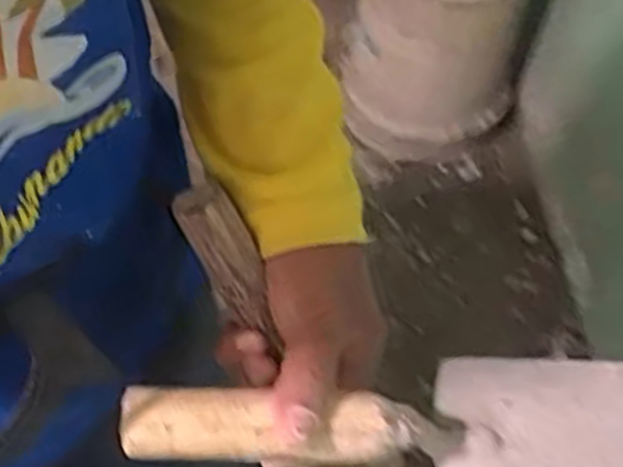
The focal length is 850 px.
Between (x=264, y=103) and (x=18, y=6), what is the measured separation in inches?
7.38

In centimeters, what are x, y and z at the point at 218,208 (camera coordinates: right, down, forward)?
(-4.6, -1.2, 40.8)

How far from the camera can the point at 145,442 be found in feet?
1.269

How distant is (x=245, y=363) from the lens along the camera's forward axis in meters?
0.432

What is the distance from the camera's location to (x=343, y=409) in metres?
0.405

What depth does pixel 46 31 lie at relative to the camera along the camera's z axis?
26.1 cm

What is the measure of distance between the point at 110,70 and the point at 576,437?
289 millimetres

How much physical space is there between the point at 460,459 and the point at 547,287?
3.632 feet

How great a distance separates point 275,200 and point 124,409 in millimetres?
126

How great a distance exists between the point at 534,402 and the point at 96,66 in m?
0.282

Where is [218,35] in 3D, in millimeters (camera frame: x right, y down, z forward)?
(-48, -98, 423)

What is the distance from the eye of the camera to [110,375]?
0.430 metres

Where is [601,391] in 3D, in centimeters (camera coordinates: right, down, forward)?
(13.7, 7.8, 45.0)

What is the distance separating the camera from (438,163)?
165.0 centimetres

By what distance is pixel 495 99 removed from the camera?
1651 mm

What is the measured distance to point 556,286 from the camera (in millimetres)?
1509

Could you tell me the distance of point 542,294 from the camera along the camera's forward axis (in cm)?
151.8
